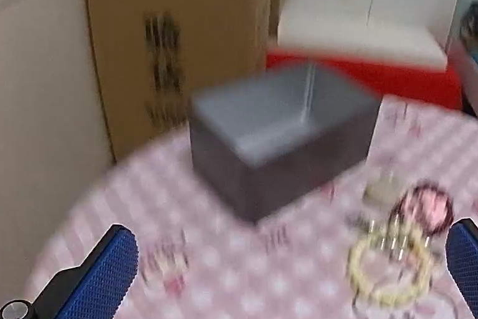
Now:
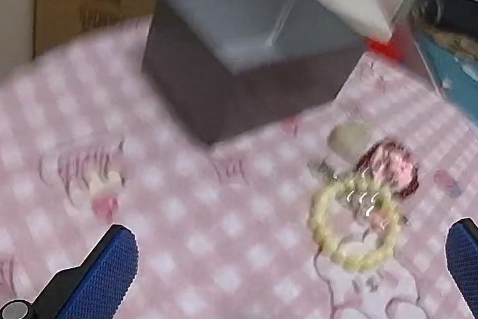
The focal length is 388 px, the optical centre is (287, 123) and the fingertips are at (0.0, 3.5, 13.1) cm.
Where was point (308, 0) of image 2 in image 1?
[329, 71]
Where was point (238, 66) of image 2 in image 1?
[257, 160]
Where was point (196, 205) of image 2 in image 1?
[247, 274]
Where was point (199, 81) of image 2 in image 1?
[232, 176]
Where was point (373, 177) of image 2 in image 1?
[404, 222]
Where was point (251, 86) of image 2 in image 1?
[287, 166]
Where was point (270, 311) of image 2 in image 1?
out of view
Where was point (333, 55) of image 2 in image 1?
[356, 120]
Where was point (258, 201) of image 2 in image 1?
[300, 262]
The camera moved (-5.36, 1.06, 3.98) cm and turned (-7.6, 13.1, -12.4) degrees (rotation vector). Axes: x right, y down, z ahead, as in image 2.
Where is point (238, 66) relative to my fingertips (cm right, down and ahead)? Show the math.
Match in image 1: (257, 160)
Lens distortion: small
Corrected for the turn = (257, 160) rotated by (7.6, -13.1, 12.4) degrees = (163, 92)
Shift in x = 163 - 238 = -75 px
Pixels from centre = 163 - 287 = -124 px
Depth = (focal length · move right - pixels from centre · move ahead) / shift = (388 · (-5.36) - (-124) · 3.98) / (-75) = (-2079.68 - (-493.52)) / (-75) = -1586.16 / (-75) = 21.1 cm
Right of the camera = (x - centre x) · depth / focal length = (238 - 287) · 21.1 / 388 = -2.7 cm
Down from the camera = (y - centre y) · depth / focal length = (66 - 123) · 21.1 / 388 = -3.1 cm
From the fingertips = (right, down, depth) - fingertips = (-2.7, -3.1, 21.1) - (0.0, 3.5, 13.1) = (-2.7, -6.6, 8.0) cm
Would the fingertips close on that exact spot? no
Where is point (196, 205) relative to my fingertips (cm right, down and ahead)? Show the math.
Match in image 1: (247, 274)
Lens distortion: small
Corrected for the turn = (247, 274) rotated by (7.6, -13.1, 12.4) degrees = (130, 203)
Shift in x = 130 - 196 = -66 px
Pixels from centre = 130 - 287 = -157 px
Depth = (focal length · move right - pixels from centre · move ahead) / shift = (388 · (-5.36) - (-157) · 3.98) / (-66) = (-2079.68 - (-624.86)) / (-66) = -1454.82 / (-66) = 22.0 cm
Right of the camera ≈ -5.4 cm
Down from the camera ≈ 4.9 cm
From the fingertips = (right, down, depth) - fingertips = (-5.4, 4.9, 22.0) - (0.0, 3.5, 13.1) = (-5.4, 1.4, 8.9) cm
Would the fingertips close on that exact spot? no
